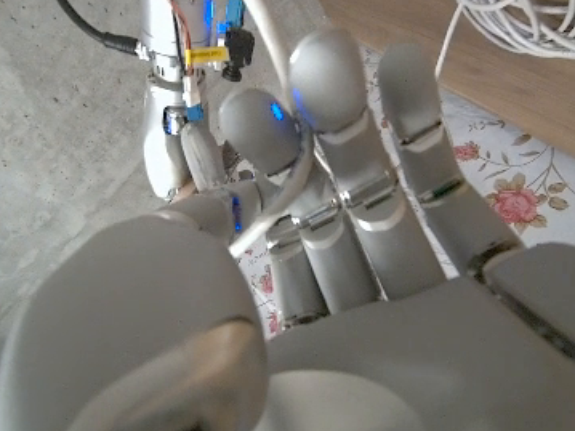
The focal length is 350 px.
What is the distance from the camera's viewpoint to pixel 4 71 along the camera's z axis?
2.326 ft

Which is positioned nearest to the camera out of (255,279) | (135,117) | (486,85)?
(486,85)

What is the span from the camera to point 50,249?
3.042ft

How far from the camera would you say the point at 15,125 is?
0.764 m

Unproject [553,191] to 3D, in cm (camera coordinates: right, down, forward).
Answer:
(36.3, -3.0, 47.9)

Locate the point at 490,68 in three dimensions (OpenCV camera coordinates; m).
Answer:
(0.250, -0.166, 0.433)

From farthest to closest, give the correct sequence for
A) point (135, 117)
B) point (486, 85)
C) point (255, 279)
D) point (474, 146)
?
point (135, 117)
point (255, 279)
point (474, 146)
point (486, 85)

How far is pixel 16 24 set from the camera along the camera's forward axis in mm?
683

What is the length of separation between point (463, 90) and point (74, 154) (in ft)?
2.695

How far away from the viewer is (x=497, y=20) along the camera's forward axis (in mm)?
347

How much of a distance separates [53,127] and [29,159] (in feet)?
0.291

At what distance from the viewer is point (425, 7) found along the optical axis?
18.44 inches

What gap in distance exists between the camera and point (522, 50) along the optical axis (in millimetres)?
351

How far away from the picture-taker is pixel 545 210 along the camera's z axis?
474 mm

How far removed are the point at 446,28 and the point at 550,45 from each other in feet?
0.544

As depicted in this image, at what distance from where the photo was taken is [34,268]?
0.933 metres

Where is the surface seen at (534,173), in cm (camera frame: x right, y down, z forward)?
(35.4, -5.5, 50.4)

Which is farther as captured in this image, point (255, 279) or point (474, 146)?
point (255, 279)

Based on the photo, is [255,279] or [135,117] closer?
[255,279]

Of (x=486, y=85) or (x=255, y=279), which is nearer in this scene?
(x=486, y=85)

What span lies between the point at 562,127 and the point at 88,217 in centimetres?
98.4

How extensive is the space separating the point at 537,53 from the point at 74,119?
0.855m

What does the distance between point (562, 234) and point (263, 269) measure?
1.632 ft
